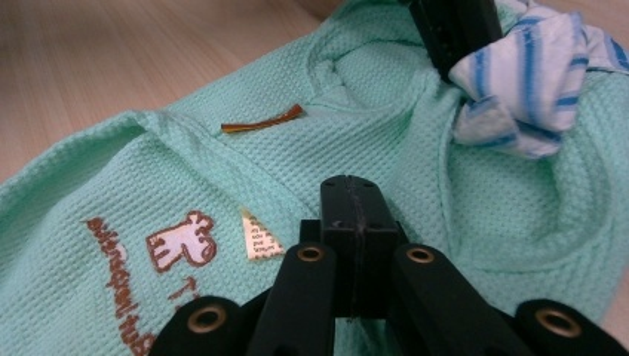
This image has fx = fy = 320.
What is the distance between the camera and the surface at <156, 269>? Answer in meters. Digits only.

0.113

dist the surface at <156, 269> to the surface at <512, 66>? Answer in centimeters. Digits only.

13.7

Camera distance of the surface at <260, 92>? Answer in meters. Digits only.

0.146

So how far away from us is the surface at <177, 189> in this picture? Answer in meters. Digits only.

0.127

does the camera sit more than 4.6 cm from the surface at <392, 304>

yep

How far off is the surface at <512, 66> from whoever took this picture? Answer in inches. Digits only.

4.0

